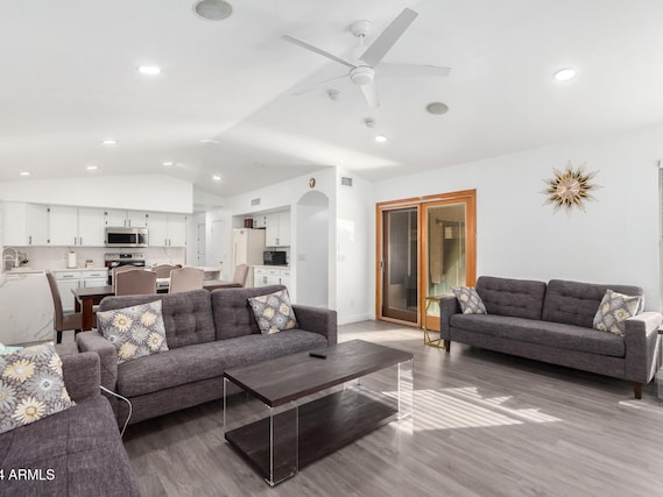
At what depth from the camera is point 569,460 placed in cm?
212

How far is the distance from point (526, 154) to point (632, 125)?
1.11m

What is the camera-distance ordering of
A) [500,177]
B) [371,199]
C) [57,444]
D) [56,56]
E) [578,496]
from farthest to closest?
[371,199] → [500,177] → [56,56] → [578,496] → [57,444]

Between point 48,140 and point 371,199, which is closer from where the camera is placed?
point 48,140

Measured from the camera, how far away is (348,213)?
6.18 m

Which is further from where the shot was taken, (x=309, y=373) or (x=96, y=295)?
(x=96, y=295)

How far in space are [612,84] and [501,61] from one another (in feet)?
3.34

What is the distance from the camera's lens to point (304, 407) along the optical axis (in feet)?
8.95

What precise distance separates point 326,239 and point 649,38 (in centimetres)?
566

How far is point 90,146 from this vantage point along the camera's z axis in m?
4.78

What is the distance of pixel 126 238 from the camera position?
7321mm

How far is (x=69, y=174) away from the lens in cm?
634

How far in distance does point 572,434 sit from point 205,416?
259cm

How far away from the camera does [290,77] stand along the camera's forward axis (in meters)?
3.28

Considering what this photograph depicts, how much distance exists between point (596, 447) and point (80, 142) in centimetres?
580

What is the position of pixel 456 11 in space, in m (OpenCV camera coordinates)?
(0.82, -1.56, 2.38)

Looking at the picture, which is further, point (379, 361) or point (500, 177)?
point (500, 177)

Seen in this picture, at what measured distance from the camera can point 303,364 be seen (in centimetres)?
251

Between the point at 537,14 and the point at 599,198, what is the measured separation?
2475 millimetres

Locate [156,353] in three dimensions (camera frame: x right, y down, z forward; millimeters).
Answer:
(-1310, 789, 2810)

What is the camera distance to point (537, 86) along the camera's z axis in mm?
3158

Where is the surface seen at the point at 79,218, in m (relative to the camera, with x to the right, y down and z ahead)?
(-4.69, -0.57, 7.04)

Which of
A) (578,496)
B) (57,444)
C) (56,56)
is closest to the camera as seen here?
(57,444)
